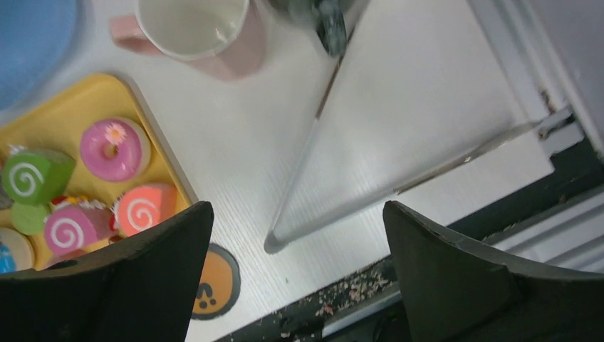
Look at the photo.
(1) Would translating the gripper in the image's +x direction increase its horizontal distance from the orange coaster at (219, 288)?
A) No
B) Yes
Solution: B) Yes
(2) Find the orange coaster at (219, 288) in the image. Is the tray at (99, 99) to the right or left of it?
A) right
B) left
Solution: B) left
(3) In the photo, is the pink cup right or left of the tray at (99, 99)?
A) right
B) left
Solution: A) right
(4) In the image, should the orange coaster at (219, 288) move up or down to reach the tray at (99, 99)?
A) down
B) up
Solution: B) up
(5) Picture-wise, is the pink cup up or down from the orange coaster at (219, 288)?
A) up
B) down
Solution: A) up
